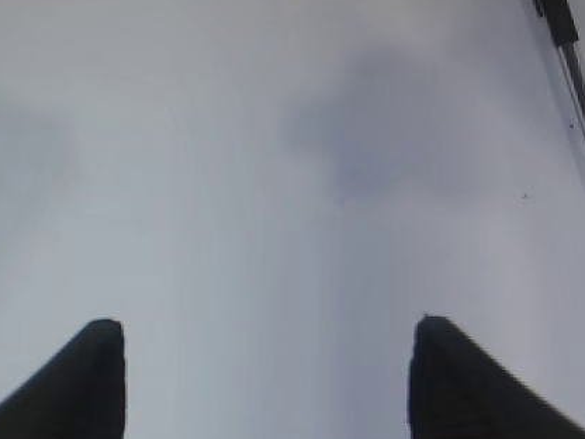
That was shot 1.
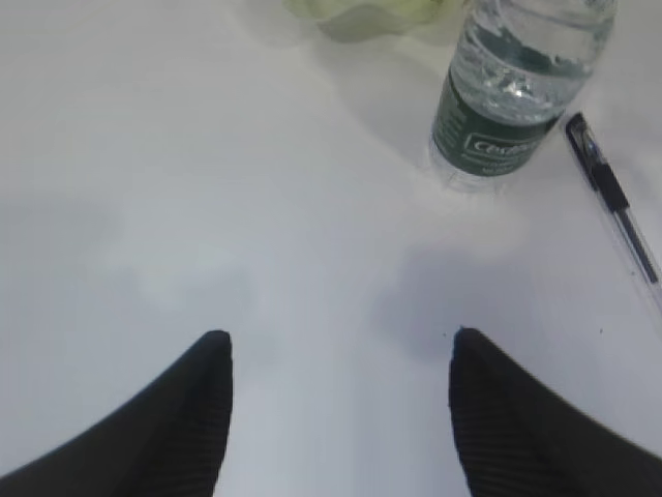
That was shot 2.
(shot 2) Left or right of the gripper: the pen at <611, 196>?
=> Right
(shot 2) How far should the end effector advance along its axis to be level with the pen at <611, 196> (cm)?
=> 19.0 cm
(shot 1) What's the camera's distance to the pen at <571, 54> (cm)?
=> 32.5 cm
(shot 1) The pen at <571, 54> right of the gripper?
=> Yes
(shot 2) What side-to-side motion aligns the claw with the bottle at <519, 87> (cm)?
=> Right 7.6 cm
